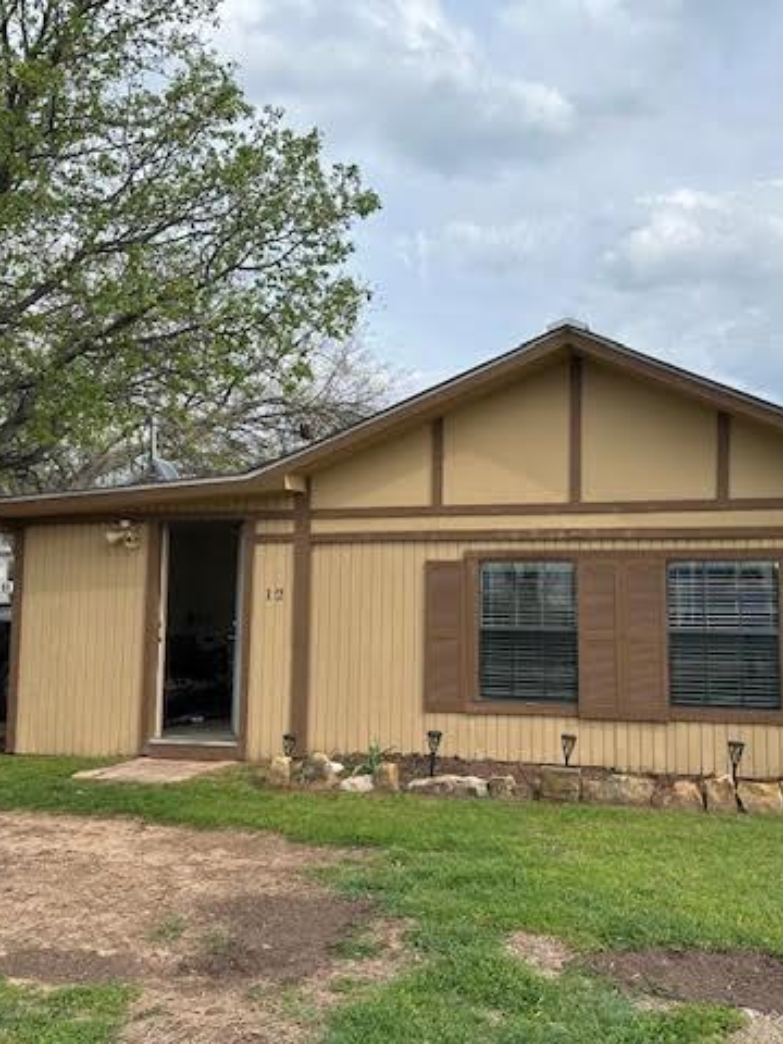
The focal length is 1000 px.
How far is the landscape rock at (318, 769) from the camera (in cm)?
740.8
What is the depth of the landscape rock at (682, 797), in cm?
675.0
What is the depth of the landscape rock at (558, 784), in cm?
697.3
